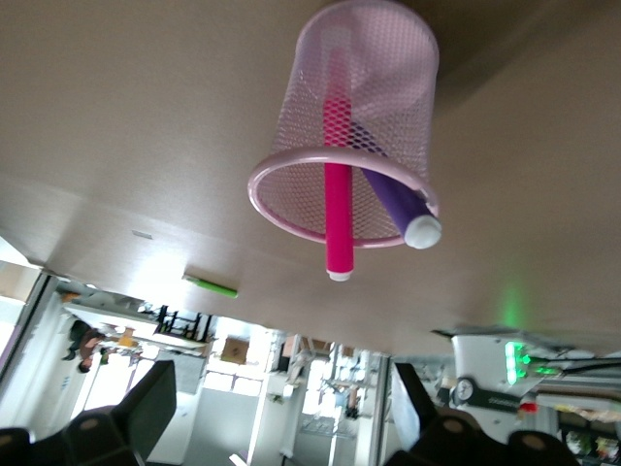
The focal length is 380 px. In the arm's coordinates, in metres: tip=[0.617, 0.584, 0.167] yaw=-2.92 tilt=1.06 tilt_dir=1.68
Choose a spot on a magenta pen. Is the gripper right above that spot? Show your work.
Magenta pen: pixel (336, 185)
Going straight down, the gripper lands at: (326, 173)
Gap right in the image ≈ 0.007 m
Gap up in the image ≈ 0.014 m (as if seen from straight overhead; perspective puts the point's pixel below the landing spot)
Image right, in the arm's axes = (cos(yaw), sin(yaw)) = (cos(-2.92), sin(-2.92)) = (-0.976, -0.220)
Image up, in the arm's axes = (-sin(yaw), cos(yaw)) = (0.220, -0.976)
Move = gap right × image right + gap up × image up = 0.007 × (-0.976, -0.220) + 0.014 × (0.220, -0.976) = (-0.004, -0.015) m
Target = tip + move = (0.617, 0.584) + (-0.004, -0.015) = (0.613, 0.569) m
Distance to move = √((-0.004)² + (-0.015)²) = 0.016 m
Lined up (within 0.02 m)? 0.016 < 0.02, so yes
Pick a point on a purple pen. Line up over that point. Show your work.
Purple pen: pixel (397, 197)
Going straight down, the gripper lands at: (326, 173)
Gap right in the image ≈ 0.033 m
Gap up in the image ≈ 0.039 m (as if seen from straight overhead; perspective puts the point's pixel below the landing spot)
Image right, in the arm's axes = (cos(yaw), sin(yaw)) = (cos(-2.92), sin(-2.92)) = (-0.976, -0.220)
Image up, in the arm's axes = (-sin(yaw), cos(yaw)) = (0.220, -0.976)
Move = gap right × image right + gap up × image up = 0.033 × (-0.976, -0.220) + 0.039 × (0.220, -0.976) = (-0.024, -0.045) m
Target = tip + move = (0.617, 0.584) + (-0.024, -0.045) = (0.593, 0.539) m
Distance to move = √((-0.024)² + (-0.045)²) = 0.051 m
Lined up to begin with (within 0.02 m)? 0.051 ≥ 0.02, so no
